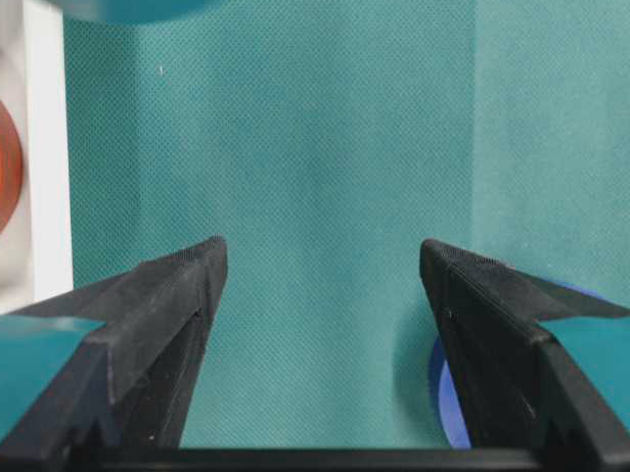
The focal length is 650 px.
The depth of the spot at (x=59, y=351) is four inches.
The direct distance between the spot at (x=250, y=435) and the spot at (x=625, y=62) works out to seven inches.
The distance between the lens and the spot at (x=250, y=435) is nine inches.
